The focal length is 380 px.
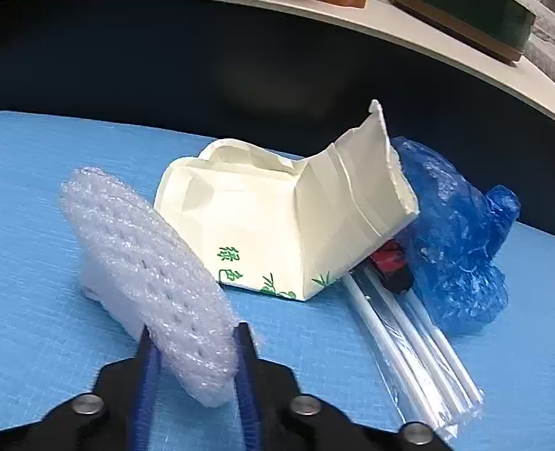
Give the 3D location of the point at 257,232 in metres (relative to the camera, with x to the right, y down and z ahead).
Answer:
(-0.010, 0.004, 0.194)

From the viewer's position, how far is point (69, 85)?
22.1cm

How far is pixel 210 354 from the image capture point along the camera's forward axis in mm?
106

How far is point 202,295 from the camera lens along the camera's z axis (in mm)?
115

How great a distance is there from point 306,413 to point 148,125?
0.732 feet

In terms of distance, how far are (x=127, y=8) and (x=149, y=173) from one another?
0.105 metres

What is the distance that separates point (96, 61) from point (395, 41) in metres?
0.189

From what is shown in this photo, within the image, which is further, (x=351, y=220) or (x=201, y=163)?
(x=201, y=163)

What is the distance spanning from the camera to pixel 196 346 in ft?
0.345

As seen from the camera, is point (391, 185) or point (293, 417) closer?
point (293, 417)

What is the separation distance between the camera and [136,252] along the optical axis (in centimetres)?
11.0

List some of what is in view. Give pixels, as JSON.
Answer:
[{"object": "foam net", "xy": [148, 275]}]

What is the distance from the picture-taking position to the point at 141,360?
91mm

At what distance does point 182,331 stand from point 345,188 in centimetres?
9.9

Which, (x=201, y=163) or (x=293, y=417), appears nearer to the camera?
(x=293, y=417)

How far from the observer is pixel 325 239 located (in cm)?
17.4

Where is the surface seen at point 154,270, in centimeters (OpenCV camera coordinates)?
(-3.7, 1.4, 11.0)

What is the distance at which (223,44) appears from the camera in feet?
0.668
